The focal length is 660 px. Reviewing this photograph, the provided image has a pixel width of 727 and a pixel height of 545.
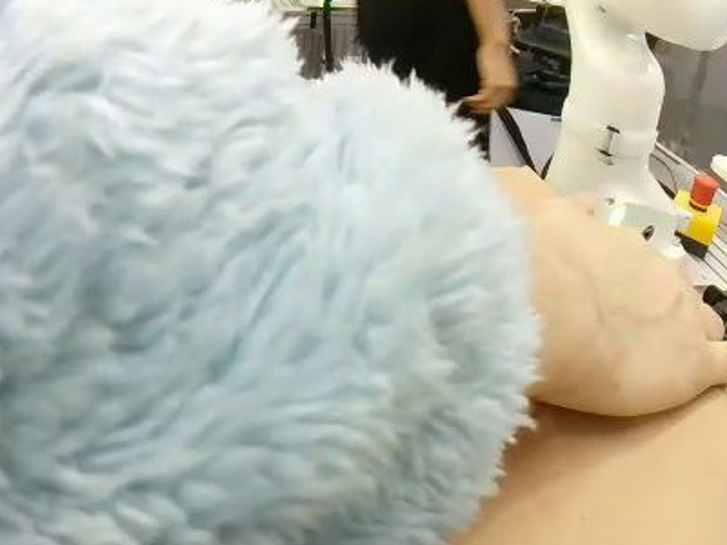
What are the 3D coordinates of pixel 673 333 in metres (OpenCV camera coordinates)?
(0.108, 0.019, 0.211)

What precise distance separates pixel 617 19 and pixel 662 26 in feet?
0.212

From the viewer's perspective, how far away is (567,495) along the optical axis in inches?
7.00

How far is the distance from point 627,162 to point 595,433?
0.570 metres

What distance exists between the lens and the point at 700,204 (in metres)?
0.828

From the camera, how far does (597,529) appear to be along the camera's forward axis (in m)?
0.168

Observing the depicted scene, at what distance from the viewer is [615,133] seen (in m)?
0.673

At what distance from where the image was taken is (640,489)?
0.595ft

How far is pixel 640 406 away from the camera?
0.202m

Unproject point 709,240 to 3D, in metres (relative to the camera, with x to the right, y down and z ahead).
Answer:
(0.478, -0.052, 0.825)

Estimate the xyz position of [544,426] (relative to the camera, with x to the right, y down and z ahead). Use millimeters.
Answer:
(58, 48, 202)

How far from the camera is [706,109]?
124.34 inches

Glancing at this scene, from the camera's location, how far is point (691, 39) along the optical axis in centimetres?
56.5

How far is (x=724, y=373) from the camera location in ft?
0.742
